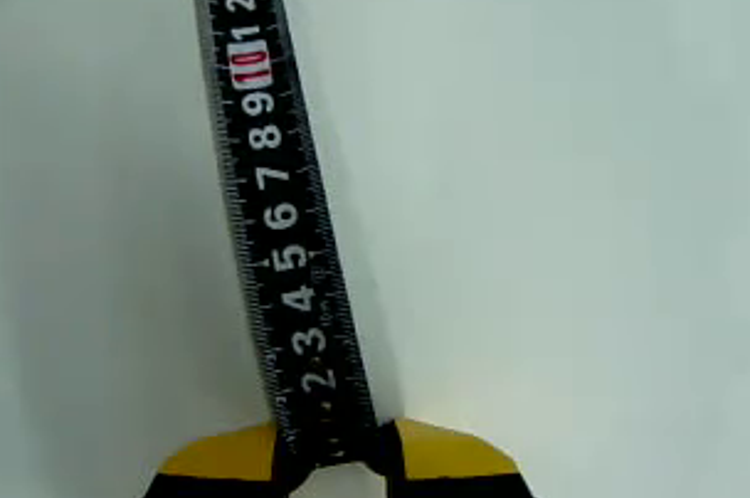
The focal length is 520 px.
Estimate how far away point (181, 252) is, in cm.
13.6
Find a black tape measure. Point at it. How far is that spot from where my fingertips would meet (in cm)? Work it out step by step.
Where the fingertips would meet: pixel (357, 417), depth: about 12.5 cm
Black tape measure: pixel (289, 265), depth: about 11.8 cm
Forward = object depth - fingertip depth = 11.8 - 12.5 = -0.7 cm
Right of the fingertips: about -1.6 cm
Down from the fingertips: about -4.2 cm
Total distance = sqrt(forward^2 + right^2 + down^2) = sqrt((-0.7)^2 + (-1.6)^2 + (-4.2)^2) = 4.5 cm
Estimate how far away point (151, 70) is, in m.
0.15
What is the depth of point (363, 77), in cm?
14.2
